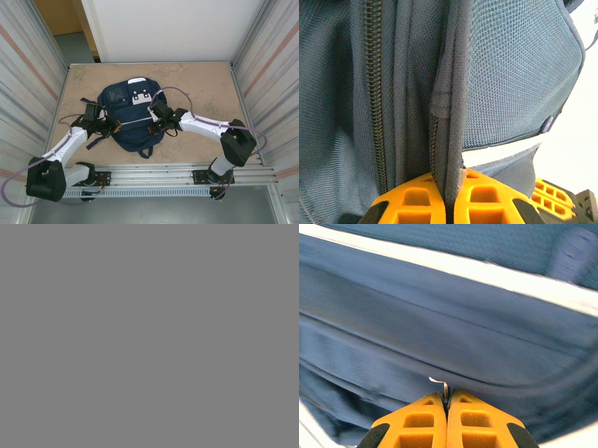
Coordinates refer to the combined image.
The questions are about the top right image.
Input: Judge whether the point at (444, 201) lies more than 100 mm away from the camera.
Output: no
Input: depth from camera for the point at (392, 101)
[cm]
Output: roughly 7.7 cm
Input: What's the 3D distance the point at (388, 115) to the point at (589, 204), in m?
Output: roughly 0.253 m
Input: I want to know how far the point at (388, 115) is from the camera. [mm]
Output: roughly 79 mm
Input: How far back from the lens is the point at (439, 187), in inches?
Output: roughly 2.8 in
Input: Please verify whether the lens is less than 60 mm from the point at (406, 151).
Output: no
